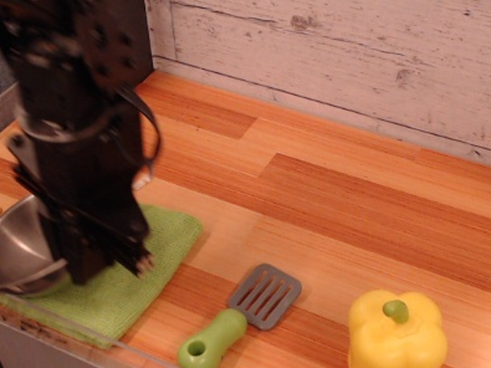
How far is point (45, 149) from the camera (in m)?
0.35
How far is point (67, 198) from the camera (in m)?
0.36
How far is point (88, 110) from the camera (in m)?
0.34
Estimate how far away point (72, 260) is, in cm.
39.3
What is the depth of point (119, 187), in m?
0.37
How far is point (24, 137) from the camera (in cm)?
39.6
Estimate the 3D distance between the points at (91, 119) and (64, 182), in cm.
3.6
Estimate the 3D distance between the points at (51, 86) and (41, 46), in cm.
1.7
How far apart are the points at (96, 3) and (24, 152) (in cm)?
11.5
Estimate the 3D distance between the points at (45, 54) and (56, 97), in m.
0.02
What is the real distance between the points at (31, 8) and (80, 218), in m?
0.13
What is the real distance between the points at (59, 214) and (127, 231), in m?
0.06
